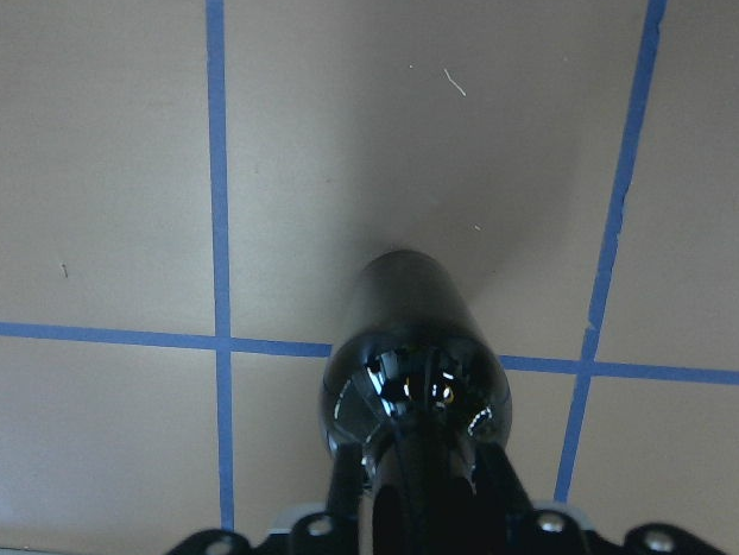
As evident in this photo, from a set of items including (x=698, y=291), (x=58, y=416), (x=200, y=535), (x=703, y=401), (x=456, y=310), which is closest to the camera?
(x=200, y=535)

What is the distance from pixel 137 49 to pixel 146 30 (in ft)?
0.040

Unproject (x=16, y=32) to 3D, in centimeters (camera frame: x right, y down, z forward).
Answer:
(-20.3, -14.0, 31.6)

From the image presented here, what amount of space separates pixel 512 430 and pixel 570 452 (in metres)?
0.044

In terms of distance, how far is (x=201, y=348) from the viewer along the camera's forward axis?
0.371m

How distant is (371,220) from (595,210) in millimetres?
136

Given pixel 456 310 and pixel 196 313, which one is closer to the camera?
pixel 456 310

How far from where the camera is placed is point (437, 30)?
304 mm

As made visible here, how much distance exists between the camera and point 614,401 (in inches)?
14.45

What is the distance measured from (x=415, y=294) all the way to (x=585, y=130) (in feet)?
0.491

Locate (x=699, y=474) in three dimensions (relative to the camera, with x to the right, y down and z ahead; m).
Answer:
(0.232, 0.139, 0.381)

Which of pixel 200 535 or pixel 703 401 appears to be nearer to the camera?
pixel 200 535

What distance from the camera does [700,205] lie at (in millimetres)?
325

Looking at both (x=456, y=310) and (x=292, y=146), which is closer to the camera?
(x=456, y=310)

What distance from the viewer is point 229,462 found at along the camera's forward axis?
1.305 ft

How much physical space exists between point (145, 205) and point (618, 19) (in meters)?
0.294

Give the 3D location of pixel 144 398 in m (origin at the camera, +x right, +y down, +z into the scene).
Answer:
(-0.157, 0.085, 0.385)

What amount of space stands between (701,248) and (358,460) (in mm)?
285

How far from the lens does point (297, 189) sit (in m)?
0.335

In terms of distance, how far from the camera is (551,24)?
0.983 feet

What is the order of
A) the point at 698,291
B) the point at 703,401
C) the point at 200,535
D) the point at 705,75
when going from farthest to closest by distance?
the point at 703,401 > the point at 698,291 > the point at 705,75 > the point at 200,535

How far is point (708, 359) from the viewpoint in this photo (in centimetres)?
35.4

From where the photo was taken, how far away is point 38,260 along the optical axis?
0.358m
